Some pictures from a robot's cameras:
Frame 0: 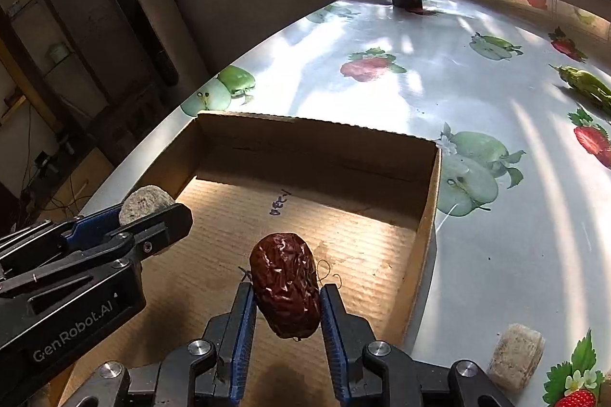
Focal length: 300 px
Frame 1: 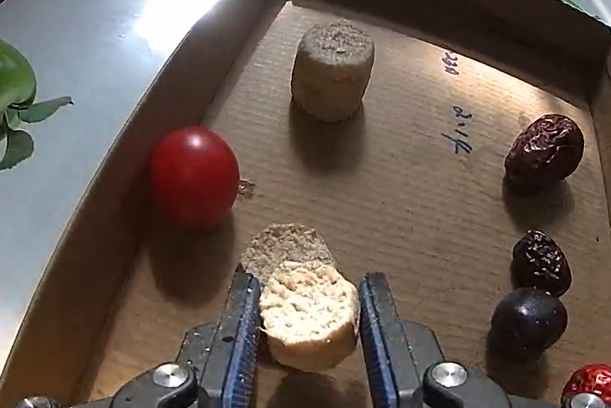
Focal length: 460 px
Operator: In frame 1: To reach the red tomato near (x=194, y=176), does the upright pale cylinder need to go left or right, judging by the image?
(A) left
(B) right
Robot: A
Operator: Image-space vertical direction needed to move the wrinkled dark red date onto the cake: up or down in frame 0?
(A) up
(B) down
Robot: A
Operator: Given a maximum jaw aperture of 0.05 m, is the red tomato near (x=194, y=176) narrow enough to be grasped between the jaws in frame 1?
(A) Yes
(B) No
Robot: A
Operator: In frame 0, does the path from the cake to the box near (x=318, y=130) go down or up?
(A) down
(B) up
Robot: B
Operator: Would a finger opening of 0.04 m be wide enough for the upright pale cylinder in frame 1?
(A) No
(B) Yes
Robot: B
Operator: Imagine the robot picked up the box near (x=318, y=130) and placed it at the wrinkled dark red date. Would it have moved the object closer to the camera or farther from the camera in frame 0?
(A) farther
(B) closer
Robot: B
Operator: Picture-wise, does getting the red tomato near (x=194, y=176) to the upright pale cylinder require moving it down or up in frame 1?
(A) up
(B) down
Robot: A
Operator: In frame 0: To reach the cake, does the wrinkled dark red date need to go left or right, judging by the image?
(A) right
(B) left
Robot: B
